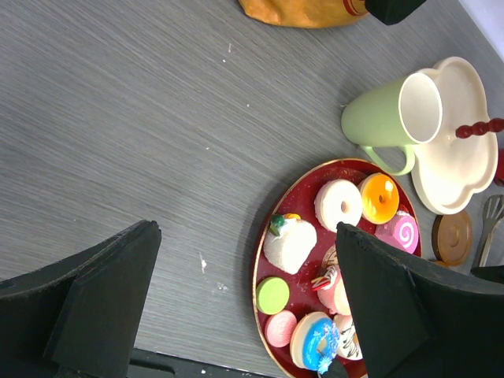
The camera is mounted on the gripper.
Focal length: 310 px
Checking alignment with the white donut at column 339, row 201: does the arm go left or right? Right
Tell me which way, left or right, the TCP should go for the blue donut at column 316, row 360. Right
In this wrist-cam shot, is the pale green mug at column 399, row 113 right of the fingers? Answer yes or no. Yes
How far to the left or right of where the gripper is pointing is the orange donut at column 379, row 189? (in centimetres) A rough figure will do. 18cm right
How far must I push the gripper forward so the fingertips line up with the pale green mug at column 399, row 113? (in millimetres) 198mm
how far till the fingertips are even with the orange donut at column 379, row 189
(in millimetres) 186mm
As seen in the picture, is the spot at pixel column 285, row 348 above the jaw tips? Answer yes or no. No
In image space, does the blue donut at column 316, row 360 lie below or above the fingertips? Below
